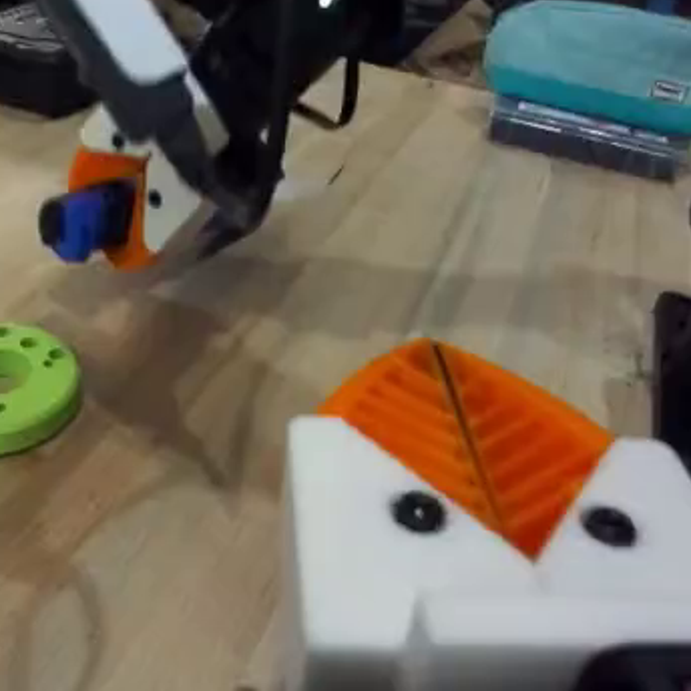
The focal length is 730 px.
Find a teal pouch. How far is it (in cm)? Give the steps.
Pixel: (619, 65)
Edges: (599, 117), (623, 7)
Apparent span = √((623 − 599)² + (117 − 7)²) = 113 px
True span ≈ 11.8 cm
Depth = focal length × true span ÷ apparent span = 730 × 11.8 ÷ 113 = 76.2 cm
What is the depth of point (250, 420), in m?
0.41
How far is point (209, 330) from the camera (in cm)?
46.8
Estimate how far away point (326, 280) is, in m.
0.53
